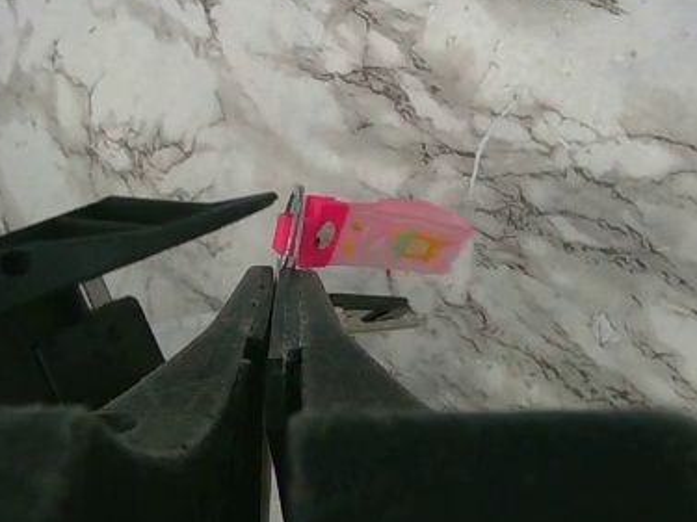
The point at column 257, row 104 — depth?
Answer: Estimated at 0.355 m.
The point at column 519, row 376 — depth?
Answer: Estimated at 0.284 m.
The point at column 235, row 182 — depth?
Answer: Estimated at 0.361 m.
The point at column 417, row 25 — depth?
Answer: Estimated at 0.310 m.
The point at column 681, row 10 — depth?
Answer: Estimated at 0.255 m.
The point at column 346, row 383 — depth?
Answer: Estimated at 0.088 m.
